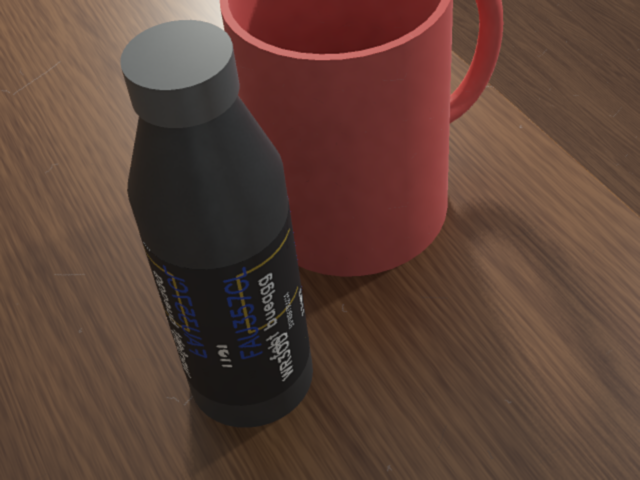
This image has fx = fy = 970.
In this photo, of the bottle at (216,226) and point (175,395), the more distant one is point (175,395).
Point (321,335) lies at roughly 37.9cm from the camera.
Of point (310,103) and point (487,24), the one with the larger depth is point (487,24).
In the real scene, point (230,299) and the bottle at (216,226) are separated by 3.2cm, point to point.
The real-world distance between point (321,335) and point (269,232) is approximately 10.0cm.
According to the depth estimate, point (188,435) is 35.3cm from the camera.
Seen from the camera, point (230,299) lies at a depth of 29.8cm.
